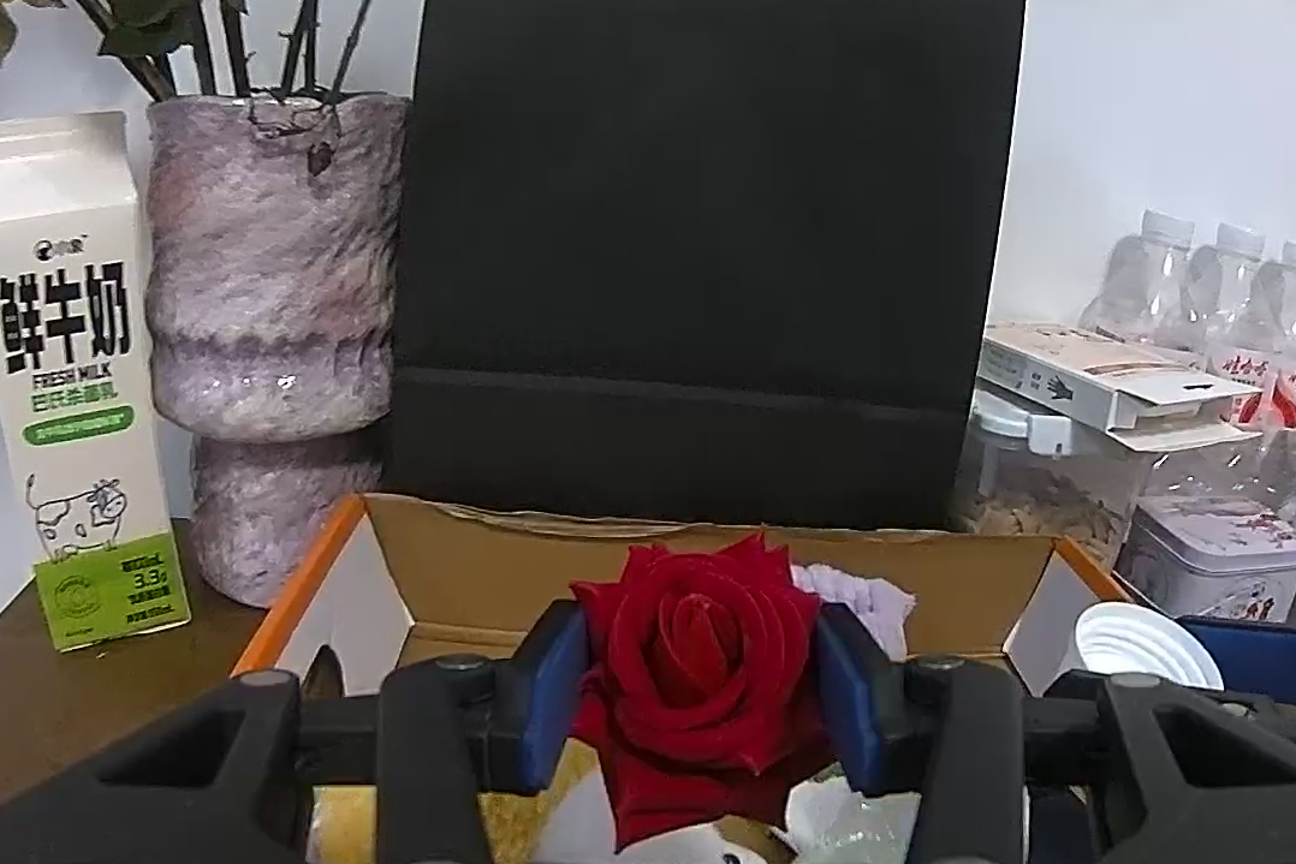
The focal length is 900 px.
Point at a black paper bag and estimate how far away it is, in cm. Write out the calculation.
Position in the image: (709, 167)
Endpoints: (404, 194), (993, 255)
Size in pixels = sqrt((993 - 404)^2 + (255 - 194)^2) = 592 px
True size ≈ 24.8 cm
Depth = focal length * true size / size in pixels = 900 * 24.8 / 592 = 37.7 cm
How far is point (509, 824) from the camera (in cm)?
23.6
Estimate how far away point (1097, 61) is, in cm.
46.6
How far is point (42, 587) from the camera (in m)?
0.312
